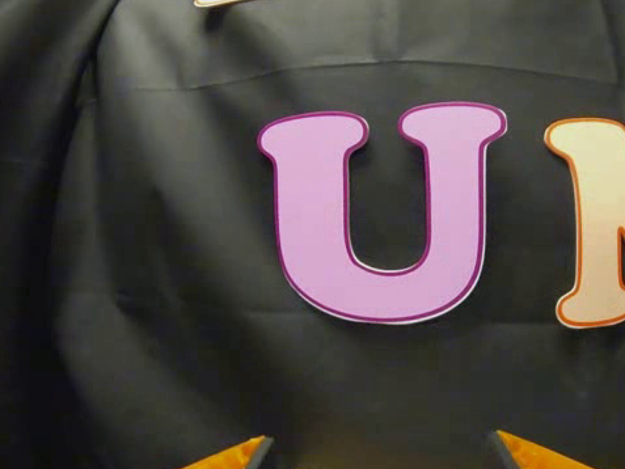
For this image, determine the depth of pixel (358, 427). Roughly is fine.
Approximately 53 cm.
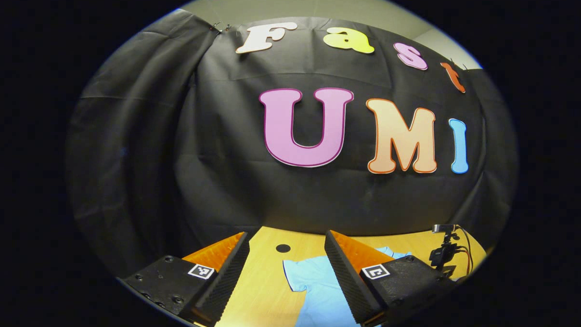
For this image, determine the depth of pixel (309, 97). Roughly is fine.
Approximately 48 cm.
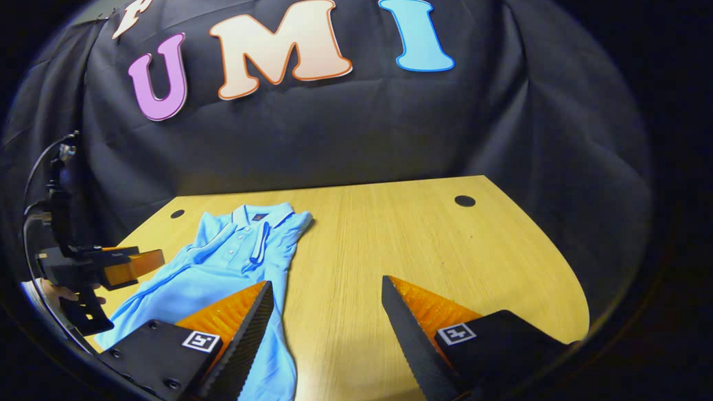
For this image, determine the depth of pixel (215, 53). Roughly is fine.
Approximately 36 cm.
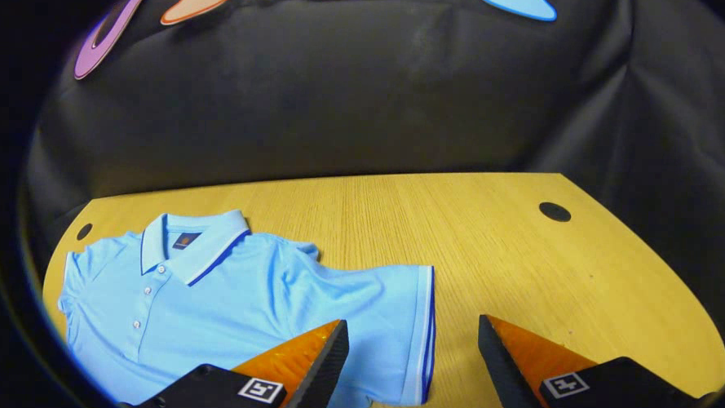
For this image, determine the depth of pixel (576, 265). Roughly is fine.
Approximately 20 cm.
